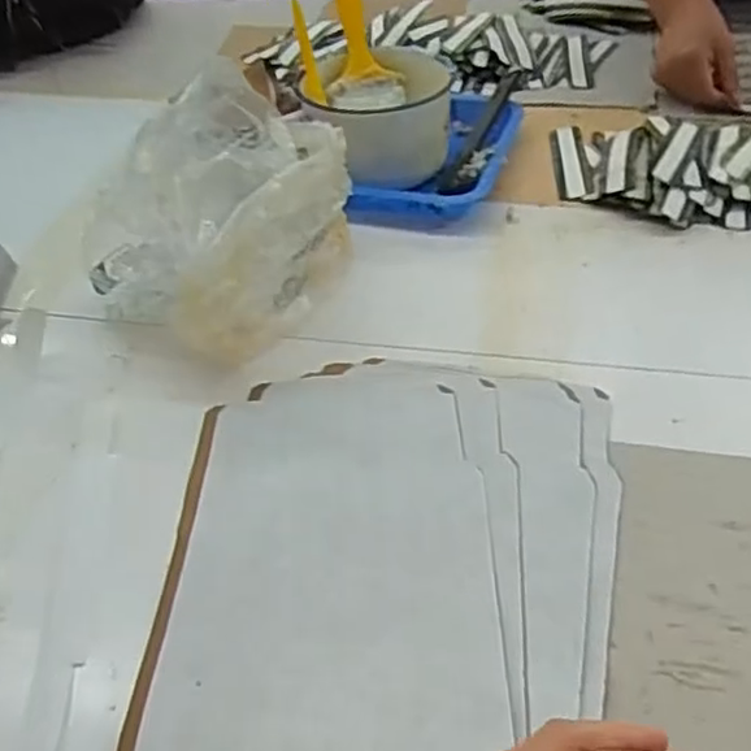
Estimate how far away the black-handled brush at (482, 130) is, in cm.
78.2
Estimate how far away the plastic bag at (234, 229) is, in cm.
61.6
